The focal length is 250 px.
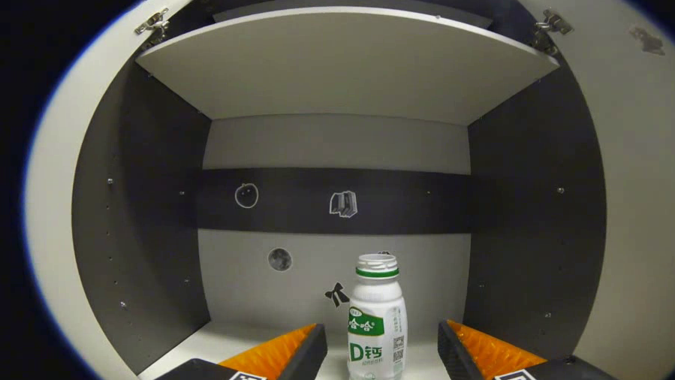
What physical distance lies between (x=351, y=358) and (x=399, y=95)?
1.336 ft

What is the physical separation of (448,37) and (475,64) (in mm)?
65

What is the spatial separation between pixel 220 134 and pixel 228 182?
4.50 inches

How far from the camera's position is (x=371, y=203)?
1.357ft

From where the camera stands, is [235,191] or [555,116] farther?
[235,191]

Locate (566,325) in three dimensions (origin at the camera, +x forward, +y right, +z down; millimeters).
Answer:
(123, 235, 160)

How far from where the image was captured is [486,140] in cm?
35.5

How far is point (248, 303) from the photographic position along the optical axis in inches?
15.52

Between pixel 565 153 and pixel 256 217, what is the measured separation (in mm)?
472

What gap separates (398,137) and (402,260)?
10.24 inches

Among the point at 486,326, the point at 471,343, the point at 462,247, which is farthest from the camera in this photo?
the point at 462,247

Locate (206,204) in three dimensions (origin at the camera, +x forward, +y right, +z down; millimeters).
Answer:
(415, -256, 25)

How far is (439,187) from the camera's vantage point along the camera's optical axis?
0.418 metres

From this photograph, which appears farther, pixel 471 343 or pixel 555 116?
pixel 555 116

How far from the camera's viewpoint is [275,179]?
420 mm

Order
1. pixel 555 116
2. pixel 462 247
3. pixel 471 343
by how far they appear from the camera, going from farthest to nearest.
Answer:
pixel 462 247 > pixel 555 116 > pixel 471 343

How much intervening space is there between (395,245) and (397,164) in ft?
0.548

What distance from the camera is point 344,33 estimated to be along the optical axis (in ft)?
0.686

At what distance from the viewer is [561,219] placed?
0.580ft

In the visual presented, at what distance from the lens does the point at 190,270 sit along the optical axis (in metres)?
0.365

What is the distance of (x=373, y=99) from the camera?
0.369 m

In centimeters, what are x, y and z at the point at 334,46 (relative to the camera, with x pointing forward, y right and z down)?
(23.6, -1.3, -19.0)

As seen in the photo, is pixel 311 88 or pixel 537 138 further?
pixel 311 88
